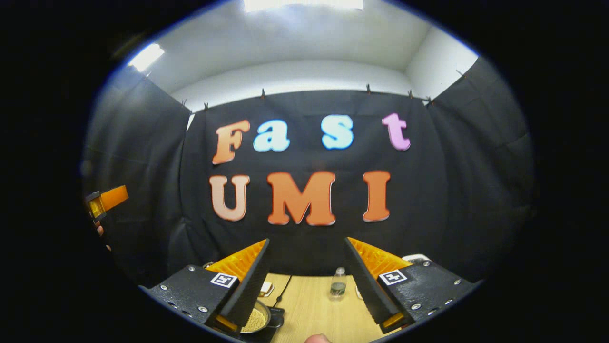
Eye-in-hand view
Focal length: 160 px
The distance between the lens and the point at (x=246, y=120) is 83.0 centimetres.
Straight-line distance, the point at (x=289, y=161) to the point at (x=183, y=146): 76.4 centimetres.
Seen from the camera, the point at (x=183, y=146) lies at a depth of 77.6 centimetres.
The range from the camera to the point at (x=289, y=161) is 77.8 centimetres.
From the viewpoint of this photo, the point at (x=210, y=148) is 79.5 centimetres away.
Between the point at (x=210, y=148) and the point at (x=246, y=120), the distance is 29.9 centimetres.
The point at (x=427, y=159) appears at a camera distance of 72.0 centimetres.
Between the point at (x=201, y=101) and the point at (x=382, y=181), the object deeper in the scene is the point at (x=201, y=101).
